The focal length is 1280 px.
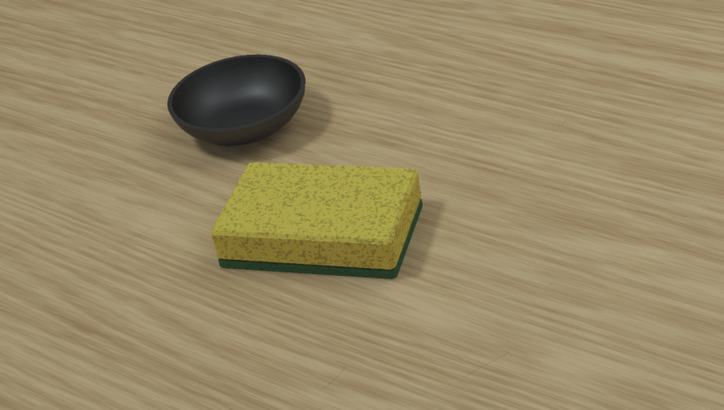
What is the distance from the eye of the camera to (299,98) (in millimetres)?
811

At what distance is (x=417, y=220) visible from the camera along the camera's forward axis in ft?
2.411

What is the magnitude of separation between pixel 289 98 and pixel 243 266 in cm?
16.2

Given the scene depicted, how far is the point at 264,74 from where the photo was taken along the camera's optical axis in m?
0.862

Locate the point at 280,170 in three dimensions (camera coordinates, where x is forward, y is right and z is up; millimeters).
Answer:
(750, -48, 20)

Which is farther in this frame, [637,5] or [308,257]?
[637,5]

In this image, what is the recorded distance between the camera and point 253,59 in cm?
86.1

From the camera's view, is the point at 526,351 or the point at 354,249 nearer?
the point at 526,351

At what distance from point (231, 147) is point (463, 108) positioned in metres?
0.151

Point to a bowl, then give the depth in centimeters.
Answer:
[237,99], 86.2 centimeters

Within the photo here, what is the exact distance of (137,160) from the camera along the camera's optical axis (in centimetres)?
83.0

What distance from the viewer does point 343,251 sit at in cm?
69.5

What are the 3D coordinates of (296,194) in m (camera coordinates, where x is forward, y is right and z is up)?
(0.728, -0.037, 0.006)

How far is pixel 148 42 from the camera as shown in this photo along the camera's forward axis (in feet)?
3.133

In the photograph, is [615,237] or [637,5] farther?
[637,5]

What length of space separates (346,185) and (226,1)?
12.37 inches

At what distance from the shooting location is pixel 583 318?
65.4 cm

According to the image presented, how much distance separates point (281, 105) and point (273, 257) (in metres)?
0.166
